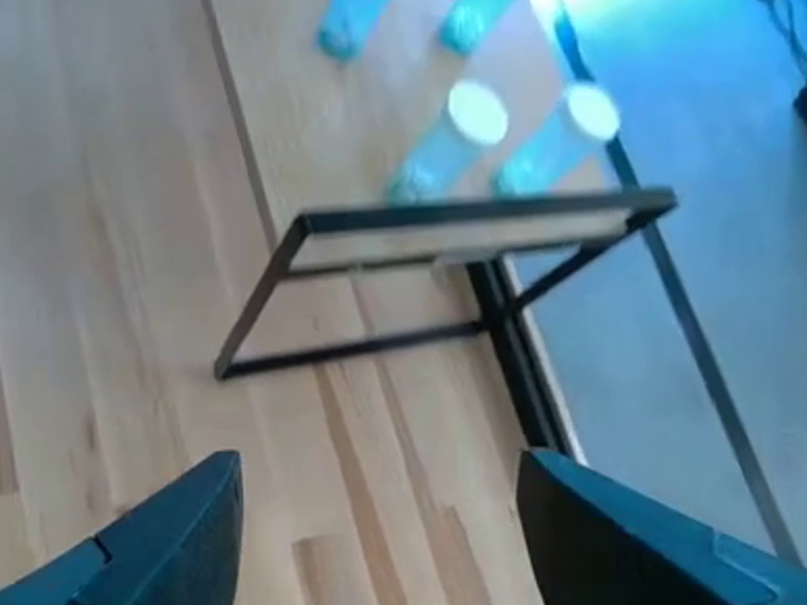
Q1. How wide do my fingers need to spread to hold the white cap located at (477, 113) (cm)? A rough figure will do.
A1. About 3 centimetres, judging by the image.

